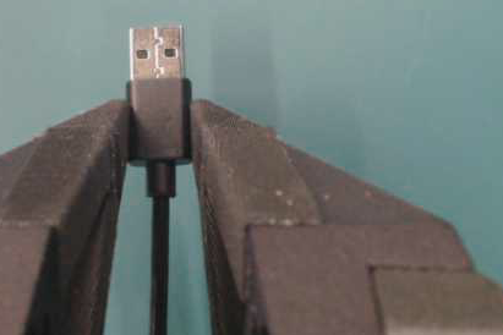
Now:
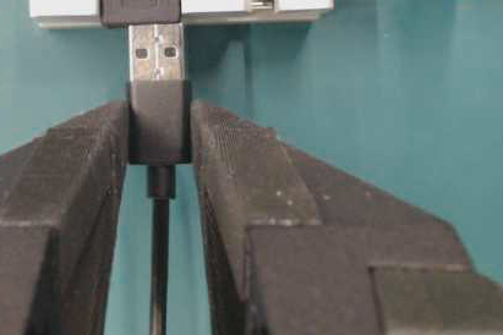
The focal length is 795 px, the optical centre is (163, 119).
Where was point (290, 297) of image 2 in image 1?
on the gripper
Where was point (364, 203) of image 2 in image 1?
on the gripper
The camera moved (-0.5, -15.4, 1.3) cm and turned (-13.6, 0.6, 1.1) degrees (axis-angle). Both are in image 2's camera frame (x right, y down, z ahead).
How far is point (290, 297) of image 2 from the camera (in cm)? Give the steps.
In image 1: it moves with the camera, so can't triangulate
Depth ~ 7.5 cm
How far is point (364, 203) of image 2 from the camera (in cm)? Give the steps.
In image 1: it moves with the camera, so can't triangulate
Depth ~ 9.4 cm
